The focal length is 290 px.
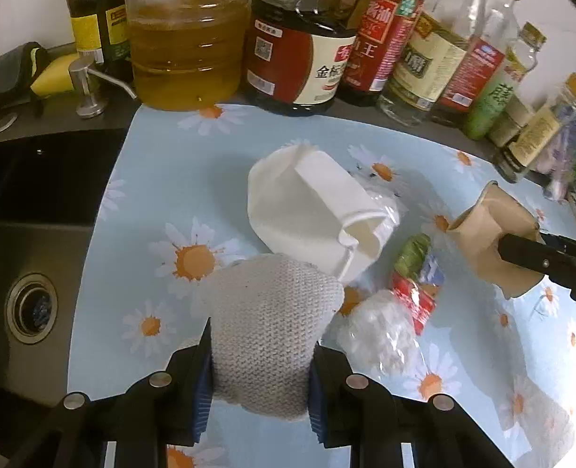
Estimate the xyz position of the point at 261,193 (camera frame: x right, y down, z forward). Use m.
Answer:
(-0.016, -0.025, 0.175)

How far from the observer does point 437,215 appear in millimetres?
256

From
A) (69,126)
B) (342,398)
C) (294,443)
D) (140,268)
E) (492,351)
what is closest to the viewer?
(342,398)

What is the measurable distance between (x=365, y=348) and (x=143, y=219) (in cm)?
17.1

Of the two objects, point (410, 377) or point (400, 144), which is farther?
point (400, 144)

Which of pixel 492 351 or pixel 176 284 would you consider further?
pixel 492 351

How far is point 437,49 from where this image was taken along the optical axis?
0.705 feet

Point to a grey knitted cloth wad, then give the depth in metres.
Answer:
[269,316], 0.091 metres

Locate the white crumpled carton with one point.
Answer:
(312, 213)

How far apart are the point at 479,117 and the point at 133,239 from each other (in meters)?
0.431

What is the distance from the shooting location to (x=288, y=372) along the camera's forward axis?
83 millimetres

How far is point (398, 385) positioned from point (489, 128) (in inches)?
14.57

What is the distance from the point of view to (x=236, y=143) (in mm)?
244

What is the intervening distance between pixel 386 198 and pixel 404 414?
6.03 inches

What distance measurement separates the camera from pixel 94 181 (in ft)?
0.932

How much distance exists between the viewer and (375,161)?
269 millimetres

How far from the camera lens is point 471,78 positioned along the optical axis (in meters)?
0.263

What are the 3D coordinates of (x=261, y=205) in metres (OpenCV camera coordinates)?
(-0.016, -0.017, 0.178)

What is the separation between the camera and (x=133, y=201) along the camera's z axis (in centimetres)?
19.7
